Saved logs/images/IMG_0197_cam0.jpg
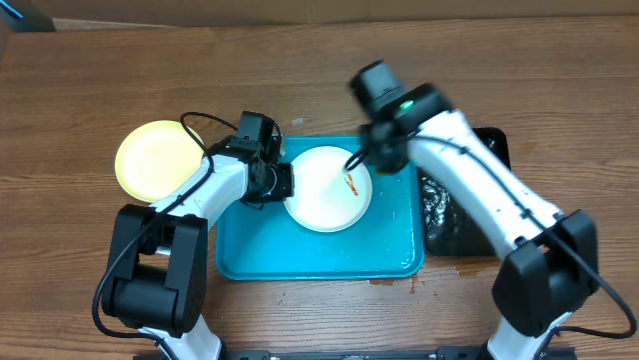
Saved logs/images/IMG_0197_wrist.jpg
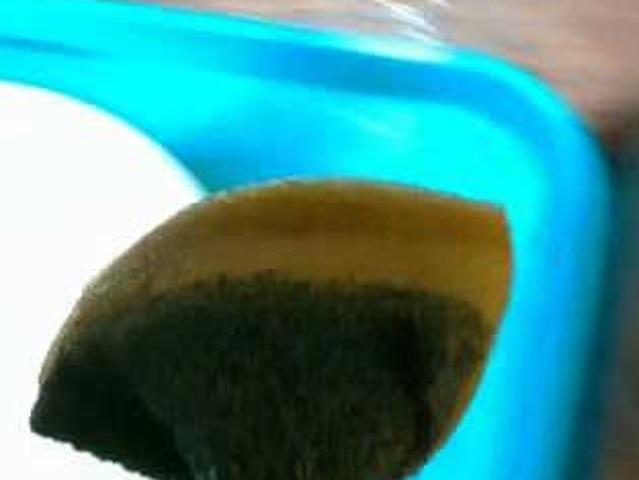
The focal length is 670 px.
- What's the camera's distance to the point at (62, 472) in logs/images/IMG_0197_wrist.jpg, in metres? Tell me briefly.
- It's about 0.222 meters away.
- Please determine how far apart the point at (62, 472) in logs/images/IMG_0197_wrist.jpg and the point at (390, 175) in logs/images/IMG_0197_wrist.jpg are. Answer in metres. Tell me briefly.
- It comes to 0.150 meters.
